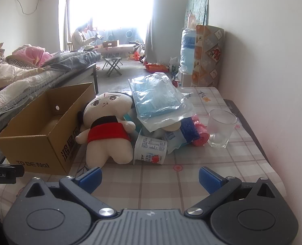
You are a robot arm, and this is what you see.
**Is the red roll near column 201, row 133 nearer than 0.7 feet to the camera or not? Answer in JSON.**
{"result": false}

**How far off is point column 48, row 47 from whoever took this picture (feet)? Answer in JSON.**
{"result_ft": 7.8}

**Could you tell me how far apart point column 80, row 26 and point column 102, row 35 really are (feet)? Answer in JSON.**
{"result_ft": 2.2}

